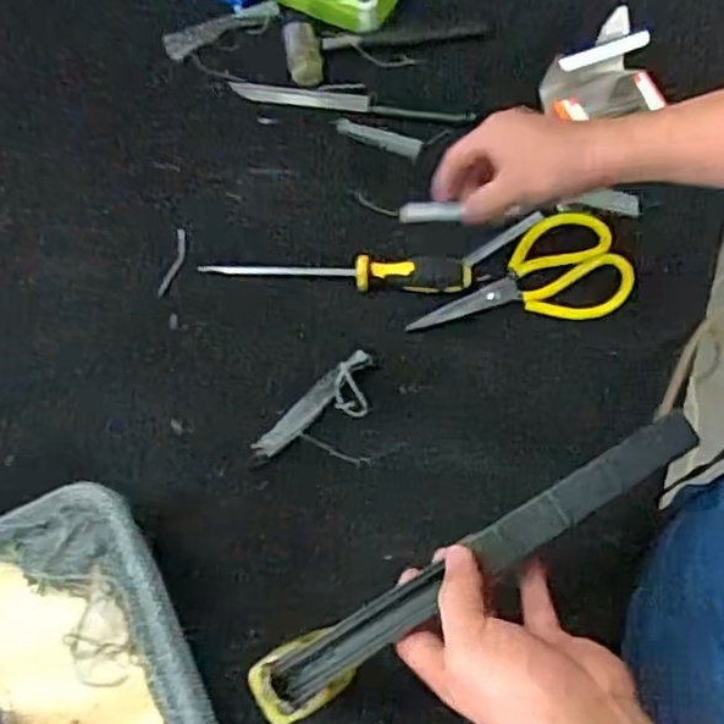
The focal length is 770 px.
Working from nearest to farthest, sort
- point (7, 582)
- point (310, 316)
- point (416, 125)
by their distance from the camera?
point (7, 582)
point (310, 316)
point (416, 125)

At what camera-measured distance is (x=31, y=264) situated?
0.754 metres

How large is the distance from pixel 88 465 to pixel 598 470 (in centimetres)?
42.6

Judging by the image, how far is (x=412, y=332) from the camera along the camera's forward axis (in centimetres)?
70.5

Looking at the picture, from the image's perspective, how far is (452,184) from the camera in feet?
2.047

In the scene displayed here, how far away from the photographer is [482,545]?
458 mm

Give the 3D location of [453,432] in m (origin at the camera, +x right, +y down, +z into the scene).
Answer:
(0.082, 0.063, 0.677)

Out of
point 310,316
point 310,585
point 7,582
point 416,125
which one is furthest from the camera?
point 416,125

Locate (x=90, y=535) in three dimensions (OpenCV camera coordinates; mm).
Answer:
(-193, 126, 583)

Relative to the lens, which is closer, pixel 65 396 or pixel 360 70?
pixel 65 396

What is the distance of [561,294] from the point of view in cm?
70.7

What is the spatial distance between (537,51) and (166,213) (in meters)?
0.429

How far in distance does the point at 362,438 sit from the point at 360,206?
244mm

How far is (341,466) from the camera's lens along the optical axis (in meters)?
0.667

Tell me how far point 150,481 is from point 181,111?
0.373m

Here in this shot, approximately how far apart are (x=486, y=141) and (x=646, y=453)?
0.886 feet

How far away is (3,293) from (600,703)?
0.623 m

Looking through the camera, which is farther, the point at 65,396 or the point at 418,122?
the point at 418,122

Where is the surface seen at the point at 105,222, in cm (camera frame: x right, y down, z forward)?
(-23.9, -13.1, 77.2)

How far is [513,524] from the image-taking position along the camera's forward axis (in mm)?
460

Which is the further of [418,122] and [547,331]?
[418,122]

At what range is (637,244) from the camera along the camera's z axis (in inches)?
29.40

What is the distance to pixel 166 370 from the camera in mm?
718
